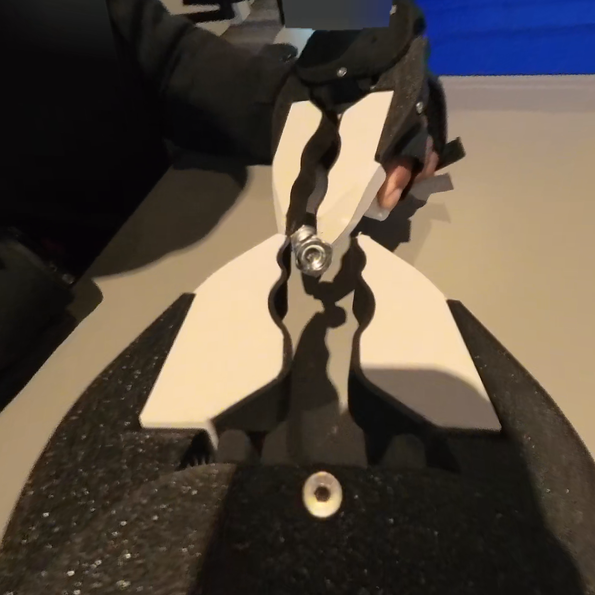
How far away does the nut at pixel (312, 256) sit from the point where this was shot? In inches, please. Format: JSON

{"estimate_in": 5.9}

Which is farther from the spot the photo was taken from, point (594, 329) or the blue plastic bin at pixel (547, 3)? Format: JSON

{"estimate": "blue plastic bin at pixel (547, 3)"}

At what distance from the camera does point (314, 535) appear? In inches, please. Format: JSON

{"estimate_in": 1.9}

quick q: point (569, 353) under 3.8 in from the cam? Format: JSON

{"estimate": false}

